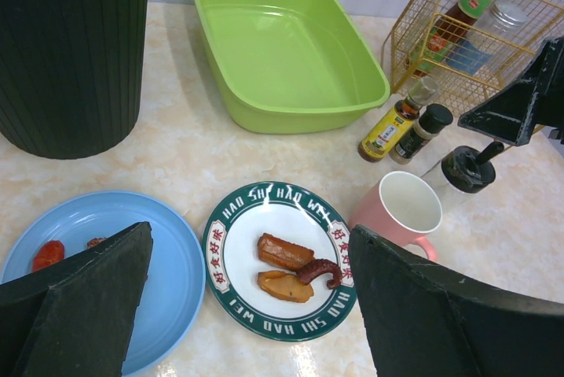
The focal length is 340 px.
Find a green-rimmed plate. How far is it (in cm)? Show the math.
Location: (276, 208)
Endpoints: (269, 182), (287, 340)
Span in the image = √((287 - 269)² + (340 - 182)²) = 159 px
Actual span ≈ 19.6 cm
Depth = focal length × actual span / span in the image = 340 × 19.6 / 159 = 41.9 cm
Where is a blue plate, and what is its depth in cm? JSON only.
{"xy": [96, 214], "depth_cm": 39.1}
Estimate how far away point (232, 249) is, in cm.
41.4
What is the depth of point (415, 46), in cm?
62.9
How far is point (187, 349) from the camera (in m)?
0.353
